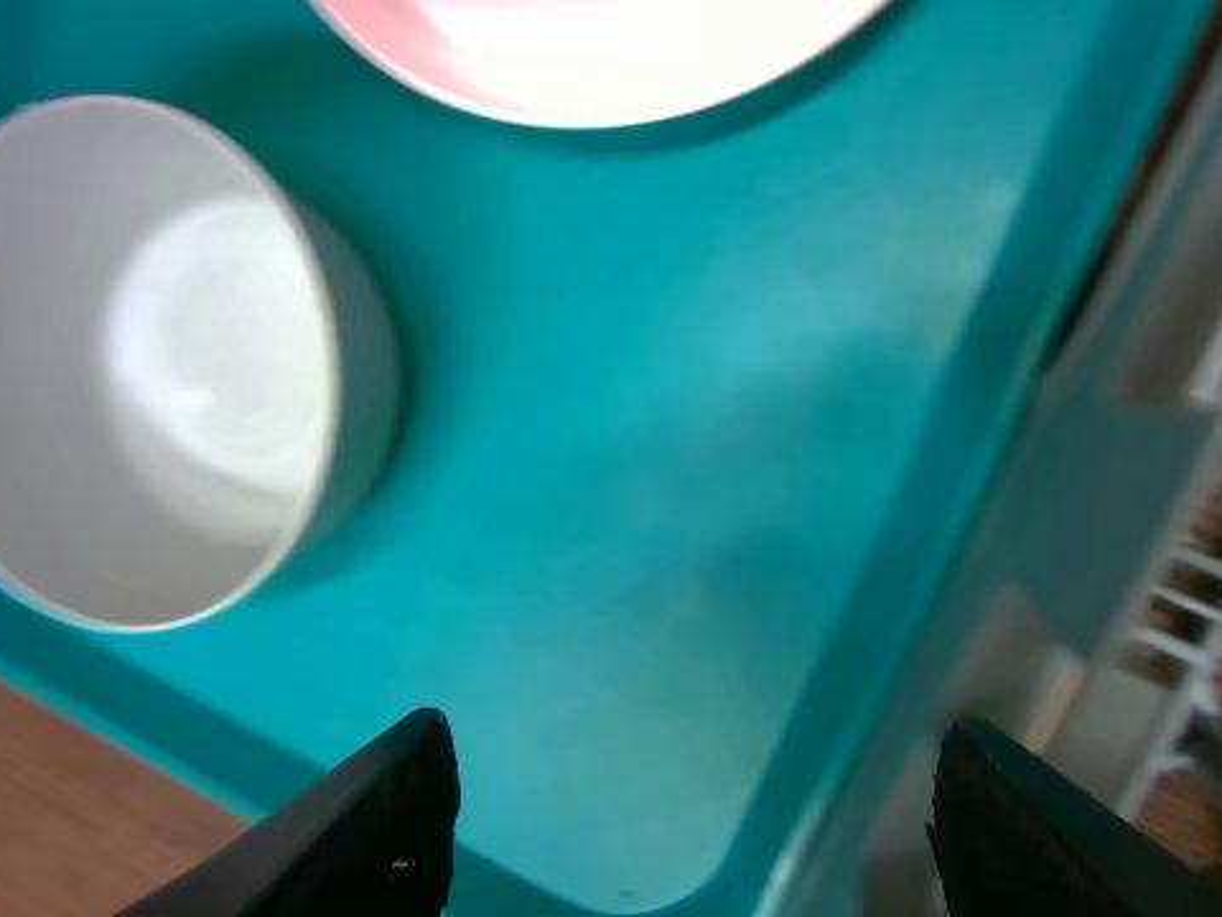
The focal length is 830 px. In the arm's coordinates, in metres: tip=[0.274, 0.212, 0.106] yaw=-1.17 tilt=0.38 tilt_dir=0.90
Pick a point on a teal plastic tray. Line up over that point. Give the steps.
Teal plastic tray: pixel (731, 301)
Where the gripper would land: (781, 554)
Error right in the image ≈ -0.013 m
Error up in the image ≈ 0.062 m
Image right, in the arm's axes = (cos(yaw), sin(yaw)) = (cos(-1.17), sin(-1.17)) = (0.390, -0.921)
Image up, in the arm's axes = (-sin(yaw), cos(yaw)) = (0.921, 0.390)
Move = error right × image right + error up × image up = -0.013 × (0.390, -0.921) + 0.062 × (0.921, 0.390) = (0.052, 0.036) m
New position = tip + move = (0.274, 0.212) + (0.052, 0.036) = (0.326, 0.248) m
Length of the move = √(0.052² + 0.036²) = 0.063 m
Lined up before moving (within 0.02 m)? 0.063 ≥ 0.02, so no
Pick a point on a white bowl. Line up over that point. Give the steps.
White bowl: pixel (148, 380)
Where the gripper would land: (781, 554)
Error right in the image ≈ -0.182 m
Error up in the image ≈ 0.042 m
Image right, in the arm's axes = (cos(yaw), sin(yaw)) = (cos(-1.17), sin(-1.17)) = (0.390, -0.921)
Image up, in the arm's axes = (-sin(yaw), cos(yaw)) = (0.921, 0.390)
Move = error right × image right + error up × image up = -0.182 × (0.390, -0.921) + 0.042 × (0.921, 0.390) = (-0.032, 0.184) m
New position = tip + move = (0.274, 0.212) + (-0.032, 0.184) = (0.242, 0.396) m
Length of the move = √((-0.032)² + 0.184²) = 0.187 m
Lined up before moving (within 0.02 m)? 0.187 ≥ 0.02, so no
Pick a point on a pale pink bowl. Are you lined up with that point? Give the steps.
Pale pink bowl: pixel (533, 62)
Where the gripper would land: (781, 554)
Error right in the image ≈ -0.061 m
Error up in the image ≈ 0.119 m
Image right, in the arm's axes = (cos(yaw), sin(yaw)) = (cos(-1.17), sin(-1.17)) = (0.390, -0.921)
Image up, in the arm's axes = (-sin(yaw), cos(yaw)) = (0.921, 0.390)
Move = error right × image right + error up × image up = -0.061 × (0.390, -0.921) + 0.119 × (0.921, 0.390) = (0.086, 0.103) m
New position = tip + move = (0.274, 0.212) + (0.086, 0.103) = (0.360, 0.315) m
Length of the move = √(0.086² + 0.103²) = 0.134 m
Lined up (within 0.02 m)? 0.134 ≥ 0.02, so no
